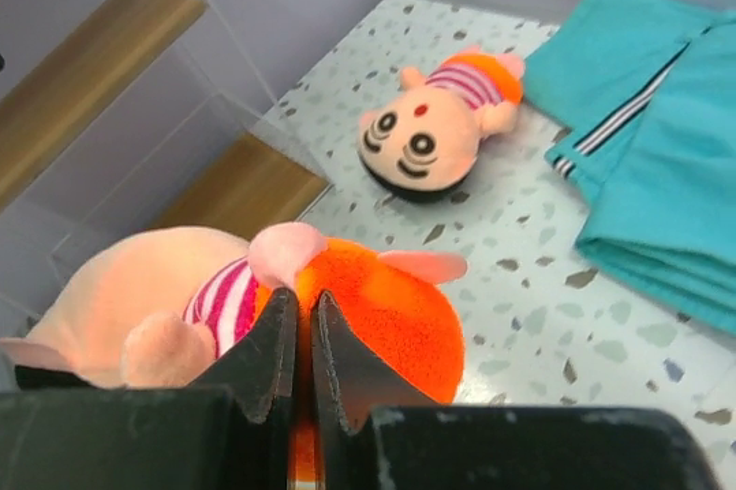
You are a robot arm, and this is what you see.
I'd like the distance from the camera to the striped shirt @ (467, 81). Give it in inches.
~20.1 inches.
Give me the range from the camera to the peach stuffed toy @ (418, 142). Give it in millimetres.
~478 millimetres.
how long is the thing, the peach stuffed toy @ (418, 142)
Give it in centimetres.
~17.2 centimetres.
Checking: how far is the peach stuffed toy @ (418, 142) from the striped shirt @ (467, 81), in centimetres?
~9.0 centimetres.
